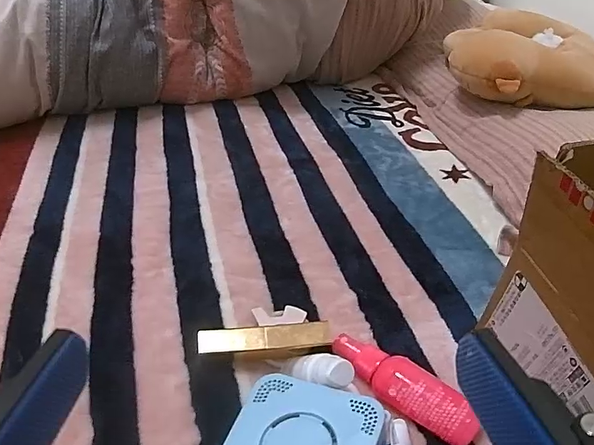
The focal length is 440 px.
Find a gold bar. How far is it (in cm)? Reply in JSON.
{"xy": [264, 339], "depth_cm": 27.8}
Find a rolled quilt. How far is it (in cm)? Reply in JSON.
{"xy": [104, 36], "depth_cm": 48.5}
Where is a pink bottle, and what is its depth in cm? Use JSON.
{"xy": [407, 400], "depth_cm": 24.7}
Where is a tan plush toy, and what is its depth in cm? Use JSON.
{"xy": [532, 65], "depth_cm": 46.9}
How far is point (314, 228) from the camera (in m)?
0.409
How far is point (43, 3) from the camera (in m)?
0.441
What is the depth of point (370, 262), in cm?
37.7
